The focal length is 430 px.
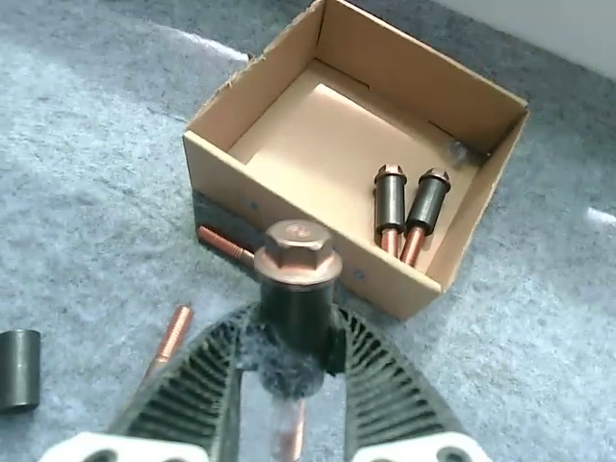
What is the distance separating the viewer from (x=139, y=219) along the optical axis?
0.829 feet

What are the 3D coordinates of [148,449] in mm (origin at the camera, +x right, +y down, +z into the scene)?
(-28, 36, 72)

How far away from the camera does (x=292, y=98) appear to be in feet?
1.029

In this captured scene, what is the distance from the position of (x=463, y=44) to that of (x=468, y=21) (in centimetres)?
3.4

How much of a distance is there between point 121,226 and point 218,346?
17.5 centimetres

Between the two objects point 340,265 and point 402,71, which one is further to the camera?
point 402,71

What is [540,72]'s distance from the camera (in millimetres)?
378

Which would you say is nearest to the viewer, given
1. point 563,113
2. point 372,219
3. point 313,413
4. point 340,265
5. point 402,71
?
point 340,265

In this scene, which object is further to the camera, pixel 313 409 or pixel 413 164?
pixel 413 164

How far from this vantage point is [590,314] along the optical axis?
0.276 meters

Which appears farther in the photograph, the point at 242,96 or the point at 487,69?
the point at 487,69

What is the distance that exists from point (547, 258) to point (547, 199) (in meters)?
0.048

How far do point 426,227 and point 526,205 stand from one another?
0.301 ft

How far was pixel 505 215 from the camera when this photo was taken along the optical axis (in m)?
0.300

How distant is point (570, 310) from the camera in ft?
0.901

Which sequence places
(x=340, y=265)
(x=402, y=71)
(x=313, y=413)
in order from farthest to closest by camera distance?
(x=402, y=71) → (x=313, y=413) → (x=340, y=265)

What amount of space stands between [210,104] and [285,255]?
0.165 m

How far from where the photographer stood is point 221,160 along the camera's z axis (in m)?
0.220

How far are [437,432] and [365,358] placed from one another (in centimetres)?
2.4

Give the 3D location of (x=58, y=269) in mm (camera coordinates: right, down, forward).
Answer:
(-139, 20, 232)

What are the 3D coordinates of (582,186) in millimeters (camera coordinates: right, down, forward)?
(196, -34, 325)

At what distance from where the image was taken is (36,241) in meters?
0.237

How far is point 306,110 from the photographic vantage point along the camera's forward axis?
31.1 centimetres
